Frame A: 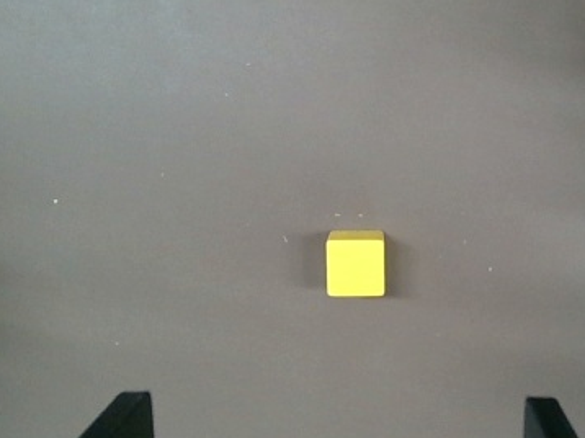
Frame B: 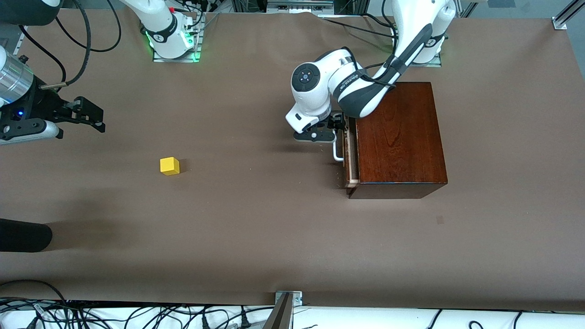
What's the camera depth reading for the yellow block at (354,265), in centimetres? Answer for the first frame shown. 54.3 cm.
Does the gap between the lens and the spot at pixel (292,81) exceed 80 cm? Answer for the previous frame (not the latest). No.
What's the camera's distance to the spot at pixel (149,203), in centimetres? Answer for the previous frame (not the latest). 61.5 cm.
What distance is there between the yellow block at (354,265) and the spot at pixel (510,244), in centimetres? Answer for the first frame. 15.1 cm.
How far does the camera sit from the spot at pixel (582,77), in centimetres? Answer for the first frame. 53.1 cm.
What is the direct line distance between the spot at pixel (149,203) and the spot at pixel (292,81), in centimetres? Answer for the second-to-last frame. 17.6 cm.
